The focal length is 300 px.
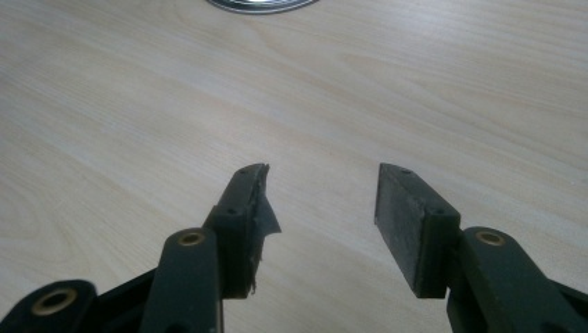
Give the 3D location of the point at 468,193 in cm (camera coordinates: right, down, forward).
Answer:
(9.5, 1.5, 16.3)

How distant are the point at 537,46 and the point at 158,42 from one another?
268 mm

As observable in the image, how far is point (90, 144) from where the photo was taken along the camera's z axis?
0.207m

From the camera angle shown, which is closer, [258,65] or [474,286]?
[474,286]

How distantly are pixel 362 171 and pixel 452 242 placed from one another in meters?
0.105

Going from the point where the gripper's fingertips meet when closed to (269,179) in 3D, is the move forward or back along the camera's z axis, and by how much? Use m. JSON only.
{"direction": "forward", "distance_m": 0.068}

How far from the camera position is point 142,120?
21.0cm

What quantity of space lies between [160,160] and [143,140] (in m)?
0.021

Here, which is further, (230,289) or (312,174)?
(312,174)

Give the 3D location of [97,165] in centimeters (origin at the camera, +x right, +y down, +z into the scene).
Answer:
(-13.1, 0.0, 20.0)

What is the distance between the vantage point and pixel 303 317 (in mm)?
150

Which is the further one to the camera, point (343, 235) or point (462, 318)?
point (343, 235)

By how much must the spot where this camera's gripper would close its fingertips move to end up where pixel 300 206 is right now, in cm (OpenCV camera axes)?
(-0.5, 1.6, 6.0)

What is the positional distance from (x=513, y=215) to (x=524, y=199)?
0.012 m

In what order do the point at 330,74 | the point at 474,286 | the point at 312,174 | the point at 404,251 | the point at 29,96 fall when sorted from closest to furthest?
the point at 474,286
the point at 404,251
the point at 312,174
the point at 330,74
the point at 29,96

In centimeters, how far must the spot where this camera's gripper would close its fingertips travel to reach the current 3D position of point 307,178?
6.6

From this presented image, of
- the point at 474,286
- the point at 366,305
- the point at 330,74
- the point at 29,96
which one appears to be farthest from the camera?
the point at 29,96

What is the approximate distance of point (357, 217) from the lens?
0.165 meters

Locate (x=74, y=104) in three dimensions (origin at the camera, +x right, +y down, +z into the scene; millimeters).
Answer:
(-164, -46, 224)

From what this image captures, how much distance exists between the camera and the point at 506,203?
0.520 feet

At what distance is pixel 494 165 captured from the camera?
167mm

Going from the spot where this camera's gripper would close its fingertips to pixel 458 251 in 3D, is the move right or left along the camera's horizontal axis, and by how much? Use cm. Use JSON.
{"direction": "right", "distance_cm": 2.9}

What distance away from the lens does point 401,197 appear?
8.5cm

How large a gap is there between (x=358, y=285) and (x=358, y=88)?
12.1 cm

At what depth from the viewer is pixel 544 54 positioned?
0.190 meters

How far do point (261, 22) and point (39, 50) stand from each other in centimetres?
19.1

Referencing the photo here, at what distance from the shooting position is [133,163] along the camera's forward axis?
197 millimetres
